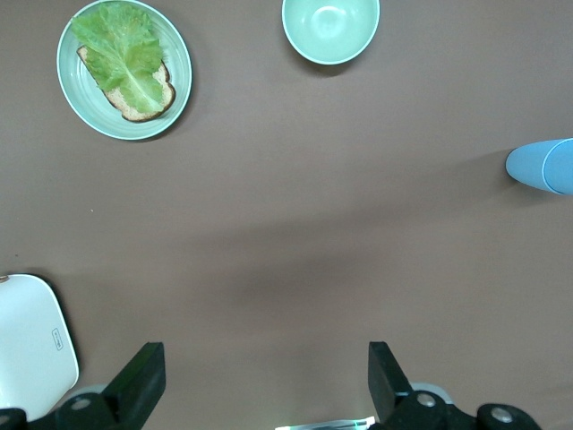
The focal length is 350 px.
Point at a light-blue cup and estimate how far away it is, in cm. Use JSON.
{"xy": [542, 165], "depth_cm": 48.0}
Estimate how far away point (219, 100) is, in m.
0.549
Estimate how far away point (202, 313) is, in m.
0.625
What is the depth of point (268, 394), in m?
0.662
